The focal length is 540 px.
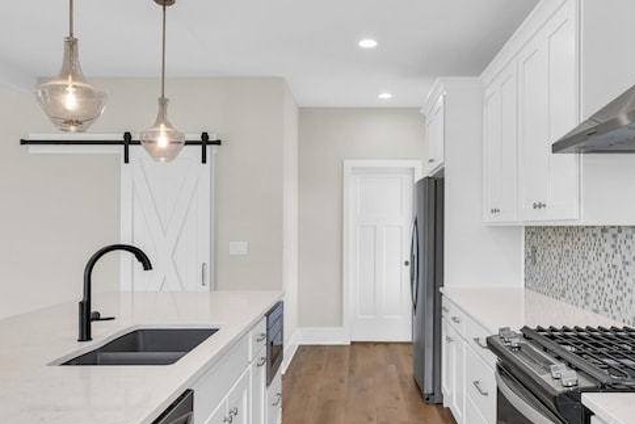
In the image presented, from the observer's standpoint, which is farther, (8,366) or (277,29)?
(277,29)

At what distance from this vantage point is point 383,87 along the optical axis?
16.6ft

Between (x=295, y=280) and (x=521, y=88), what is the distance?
3469mm

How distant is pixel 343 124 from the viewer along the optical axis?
19.5 ft

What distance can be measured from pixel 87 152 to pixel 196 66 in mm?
1291

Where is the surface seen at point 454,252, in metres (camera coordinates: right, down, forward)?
(0.99, 0.29, 3.83)

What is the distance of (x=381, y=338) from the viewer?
6001mm

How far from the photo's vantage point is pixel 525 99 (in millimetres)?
2787

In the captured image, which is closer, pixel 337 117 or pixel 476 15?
pixel 476 15

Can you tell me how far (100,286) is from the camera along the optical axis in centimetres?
489

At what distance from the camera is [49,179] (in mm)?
4903

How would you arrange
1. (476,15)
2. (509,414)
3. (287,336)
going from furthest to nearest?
1. (287,336)
2. (476,15)
3. (509,414)

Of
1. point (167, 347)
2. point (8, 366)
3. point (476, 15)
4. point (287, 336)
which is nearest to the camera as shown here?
point (8, 366)

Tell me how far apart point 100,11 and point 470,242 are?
2896 mm

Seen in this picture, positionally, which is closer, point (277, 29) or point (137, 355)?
point (137, 355)

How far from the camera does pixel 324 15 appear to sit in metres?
3.38

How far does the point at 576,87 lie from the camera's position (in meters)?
2.15

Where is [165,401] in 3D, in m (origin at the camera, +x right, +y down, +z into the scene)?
(-0.37, 0.46, 1.33)

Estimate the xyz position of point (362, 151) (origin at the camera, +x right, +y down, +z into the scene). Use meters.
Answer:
(0.50, -0.67, 5.92)

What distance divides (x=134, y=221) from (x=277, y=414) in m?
2.31

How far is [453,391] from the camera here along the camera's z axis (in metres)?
3.44

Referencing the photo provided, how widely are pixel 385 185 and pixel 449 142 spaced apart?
2.22 meters

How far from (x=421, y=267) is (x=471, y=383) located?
125cm
